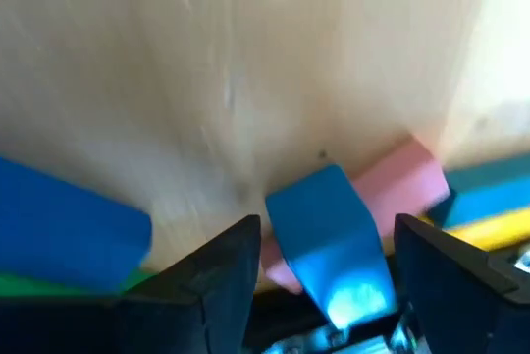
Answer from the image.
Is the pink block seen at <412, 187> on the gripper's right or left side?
Compared with the jaws, the pink block seen at <412, 187> is off to the right.
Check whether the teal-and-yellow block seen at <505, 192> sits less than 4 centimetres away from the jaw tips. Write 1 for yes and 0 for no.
0
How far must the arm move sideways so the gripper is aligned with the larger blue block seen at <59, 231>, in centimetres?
The left/right displacement of the larger blue block seen at <59, 231> relative to the tool tip is 7.6 centimetres to the left.
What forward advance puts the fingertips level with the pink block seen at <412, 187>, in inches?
The pink block seen at <412, 187> lies ahead of the gripper tips, along the gripper axis, by 0.6 inches.
